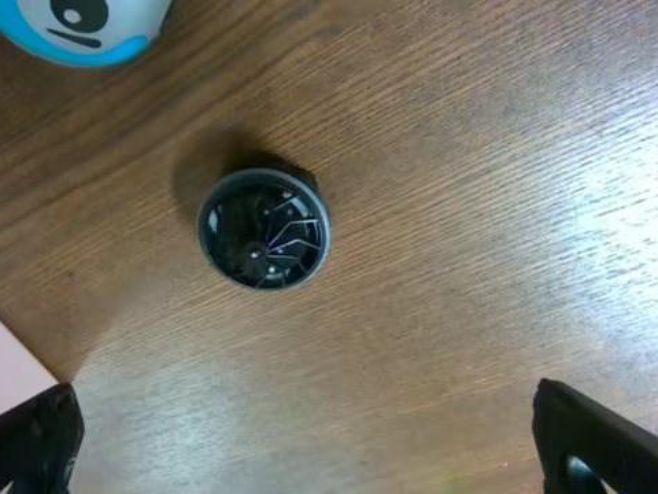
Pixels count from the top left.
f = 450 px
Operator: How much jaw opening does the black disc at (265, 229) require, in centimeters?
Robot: 5 centimeters
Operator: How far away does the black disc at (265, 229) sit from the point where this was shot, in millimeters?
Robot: 169 millimeters
